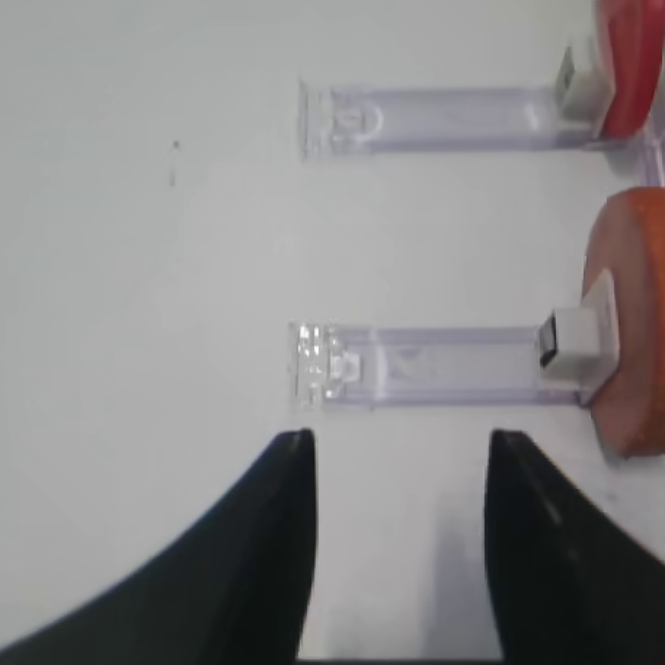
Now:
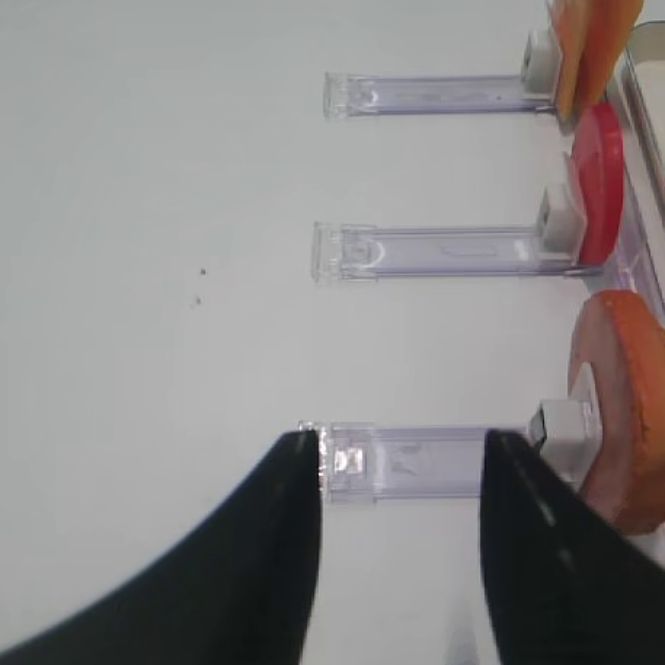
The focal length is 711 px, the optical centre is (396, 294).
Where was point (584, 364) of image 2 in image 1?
[604, 270]
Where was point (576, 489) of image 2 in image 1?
[584, 397]
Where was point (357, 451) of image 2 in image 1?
[353, 357]
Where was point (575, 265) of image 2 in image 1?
[597, 138]
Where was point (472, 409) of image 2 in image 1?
[477, 309]
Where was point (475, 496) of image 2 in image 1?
[475, 400]
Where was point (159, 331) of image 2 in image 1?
[130, 213]
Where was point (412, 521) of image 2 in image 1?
[409, 426]
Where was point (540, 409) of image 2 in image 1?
[552, 318]
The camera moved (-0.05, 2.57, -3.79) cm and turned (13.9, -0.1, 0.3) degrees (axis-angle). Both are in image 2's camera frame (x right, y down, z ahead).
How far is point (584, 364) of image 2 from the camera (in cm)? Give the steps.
Match in image 1: (604, 270)
Lens distortion: small
Corrected for the turn = (604, 270) rotated by (-13.9, 0.1, -0.3) degrees = (610, 444)
Parallax in y = 444 - 364 = 80 px
Pixels from centre = 444 - 294 = 150 px
Depth = (focal length * move down - pixels from centre * move ahead) / parallax = (711 * 2.57 - 150 * (-3.79)) / 80 = (1827.27 - (-568.5)) / 80 = 2395.77 / 80 = 29.9 cm
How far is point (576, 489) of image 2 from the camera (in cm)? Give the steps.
Match in image 1: (584, 397)
Lens distortion: small
Corrected for the turn = (584, 397) rotated by (-13.9, 0.1, -0.3) degrees = (599, 582)
Parallax in y = 582 - 489 = 93 px
Pixels from centre = 582 - 294 = 288 px
Depth = (focal length * move down - pixels from centre * move ahead) / parallax = (711 * 2.57 - 288 * (-3.79)) / 93 = (1827.27 - (-1091.52)) / 93 = 2918.79 / 93 = 31.4 cm
